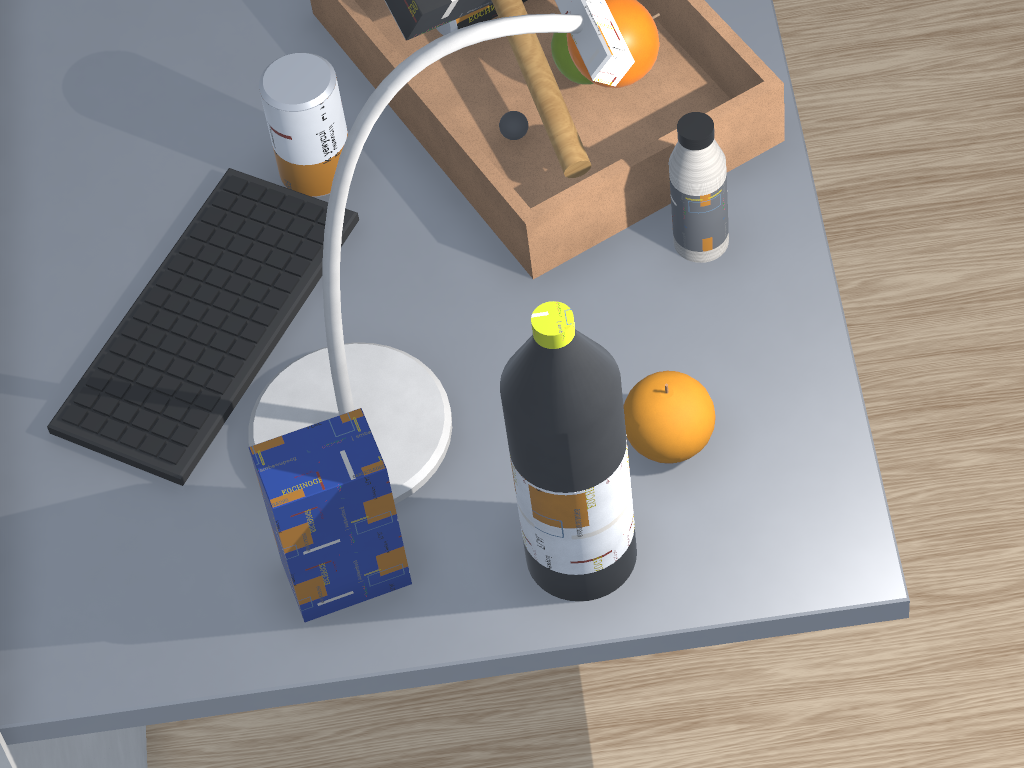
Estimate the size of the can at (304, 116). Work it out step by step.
True span ≈ 13.1 cm
Edge pixels: (292, 54), (320, 195)
Span in pixels = √((320 − 292)² + (195 − 54)²) = 144 px
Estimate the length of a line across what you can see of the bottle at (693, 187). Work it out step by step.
True span ≈ 4.6 cm
Edge pixels: (670, 188), (726, 186)
Span in pixels = √((726 − 670)² + (188 − 186)²) = 56 px
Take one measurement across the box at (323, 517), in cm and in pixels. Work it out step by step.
True span ≈ 9.3 cm
Edge pixels: (274, 535), (392, 494)
Span in pixels = √((392 − 274)² + (535 − 494)²) = 125 px
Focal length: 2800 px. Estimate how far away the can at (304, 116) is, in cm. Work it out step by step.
Distance = focal length × true span ÷ span in pixels = 2800 × 13.1 ÷ 144 = 254.7 cm
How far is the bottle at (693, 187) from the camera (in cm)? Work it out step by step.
Distance = focal length × true span ÷ span in pixels = 2800 × 4.6 ÷ 56 = 230.0 cm
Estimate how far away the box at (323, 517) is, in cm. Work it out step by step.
Distance = focal length × true span ÷ span in pixels = 2800 × 9.3 ÷ 125 = 208.3 cm
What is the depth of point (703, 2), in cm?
244.2
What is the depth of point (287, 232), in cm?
241.1
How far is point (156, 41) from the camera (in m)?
2.57
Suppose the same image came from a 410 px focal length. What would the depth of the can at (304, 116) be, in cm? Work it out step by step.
Distance = focal length × true span ÷ span in pixels = 410 × 13.1 ÷ 144 = 37.3 cm
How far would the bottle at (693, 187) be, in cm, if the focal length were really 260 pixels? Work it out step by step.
Distance = focal length × true span ÷ span in pixels = 260 × 4.6 ÷ 56 = 21.4 cm
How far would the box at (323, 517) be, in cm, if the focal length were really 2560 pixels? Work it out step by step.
Distance = focal length × true span ÷ span in pixels = 2560 × 9.3 ÷ 125 = 190.5 cm
